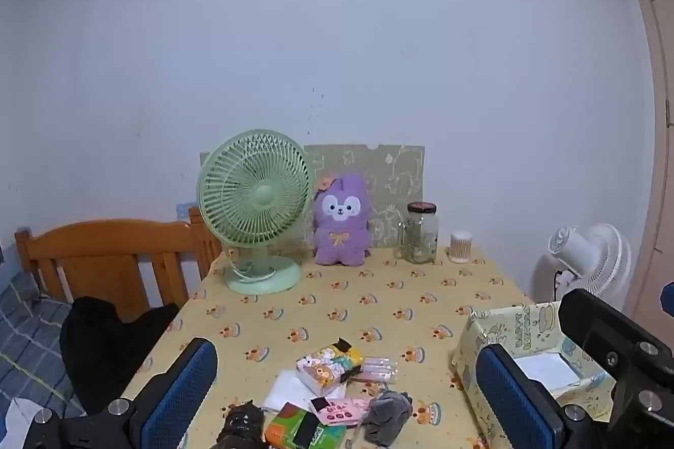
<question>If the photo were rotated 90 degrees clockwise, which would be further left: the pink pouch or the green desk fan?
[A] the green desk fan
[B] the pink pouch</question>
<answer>B</answer>
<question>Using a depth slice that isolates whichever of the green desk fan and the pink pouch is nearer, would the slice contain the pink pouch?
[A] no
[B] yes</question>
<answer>B</answer>
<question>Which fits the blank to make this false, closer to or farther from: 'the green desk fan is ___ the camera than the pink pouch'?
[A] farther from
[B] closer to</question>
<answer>B</answer>
